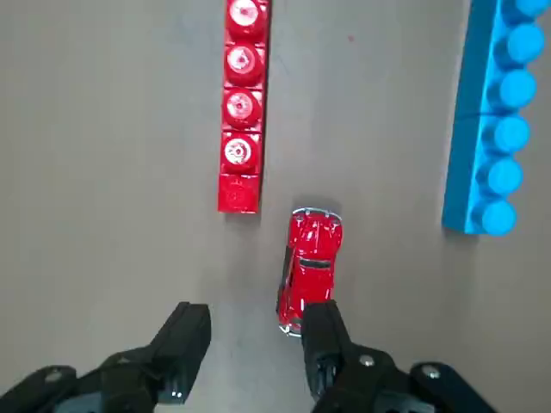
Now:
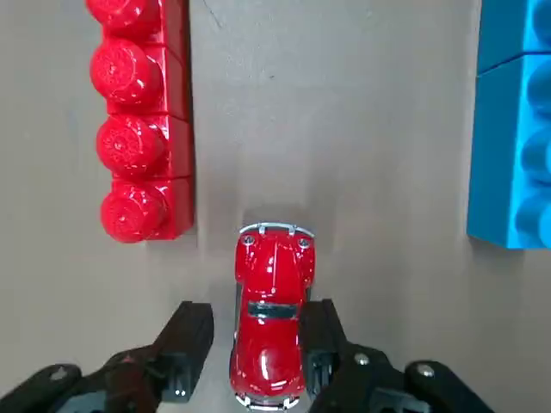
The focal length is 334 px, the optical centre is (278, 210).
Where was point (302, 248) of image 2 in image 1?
[334, 225]
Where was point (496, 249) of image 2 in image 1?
[459, 234]
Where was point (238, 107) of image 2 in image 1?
[296, 128]
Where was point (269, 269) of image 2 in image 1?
[313, 238]
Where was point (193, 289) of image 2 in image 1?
[253, 250]
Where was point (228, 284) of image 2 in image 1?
[278, 248]
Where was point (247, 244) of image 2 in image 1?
[298, 221]
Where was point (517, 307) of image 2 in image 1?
[470, 275]
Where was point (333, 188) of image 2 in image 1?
[355, 187]
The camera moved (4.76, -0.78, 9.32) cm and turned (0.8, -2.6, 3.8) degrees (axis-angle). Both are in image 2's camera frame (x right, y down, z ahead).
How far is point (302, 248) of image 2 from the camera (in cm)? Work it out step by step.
Match in image 1: (334, 225)
Lens distortion: small
Without the rotation = (334, 225) rotated by (-0.8, 2.6, -3.8) degrees = (351, 226)
Disparity in x = 351 - 302 = 49 px
Pixels from centre = 351 - 278 = 73 px
Depth = (focal length * move right - pixels from centre * move ahead) / disparity = (334 * 4.76 - 73 * 9.32) / 49 = (1589.84 - 680.36) / 49 = 909.48 / 49 = 18.6 cm
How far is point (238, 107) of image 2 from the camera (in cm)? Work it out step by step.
Match in image 1: (296, 128)
Lens distortion: small
Without the rotation = (296, 128) rotated by (-0.8, 2.6, -3.8) degrees = (306, 131)
Disparity in x = 306 - 238 = 68 px
Pixels from centre = 306 - 278 = 28 px
Depth = (focal length * move right - pixels from centre * move ahead) / disparity = (334 * 4.76 - 28 * 9.32) / 68 = (1589.84 - 260.96) / 68 = 1328.88 / 68 = 19.5 cm
